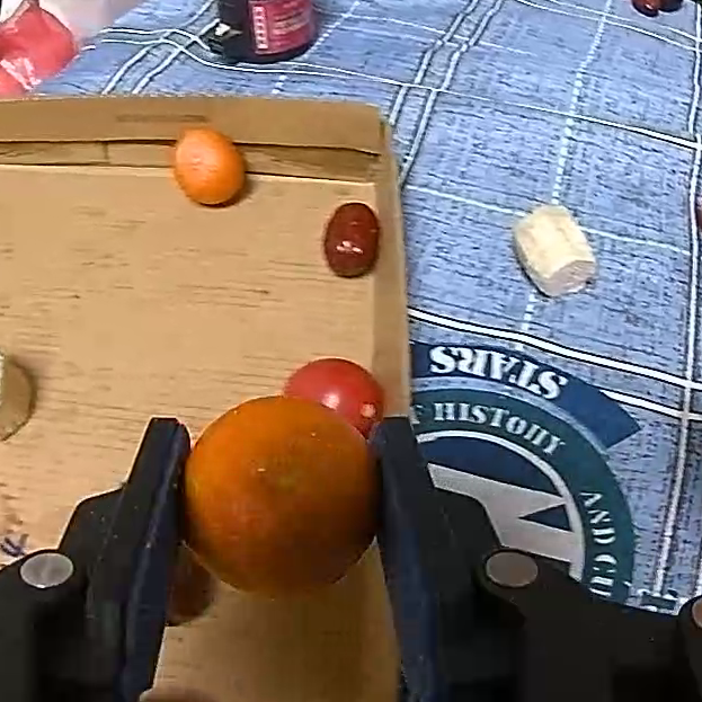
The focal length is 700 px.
Query: If the image were mistakenly rotated 180 degrees, which side of centre would the cardboard tray at (x=38, y=229) land on, left or right?
A: left
B: right
Result: B
Query: Towing the large orange at (x=283, y=494) and the red tomato at (x=345, y=387) away from the lens together, is the red tomato at (x=345, y=387) the trailing one?
A: no
B: yes
Result: A
Query: In image pixel coordinates, with x growing rightward, does the red tomato at (x=345, y=387) have a larger x value than the smaller orange at (x=207, y=163)?
A: yes
B: no
Result: A
Query: Would someone who claims the cardboard tray at (x=38, y=229) lies left of the image centre be mistaken?
A: yes
B: no
Result: B
Query: Suppose both were swapped for identical balls at the same spots. Which ball would appear tinier, the large orange at (x=283, y=494) or the red tomato at (x=345, y=387)?
A: the red tomato
B: the large orange
Result: A
Query: To put the smaller orange at (x=207, y=163) dead centre, is aiming the camera a bit more to the right the correct fix?
A: no
B: yes
Result: A
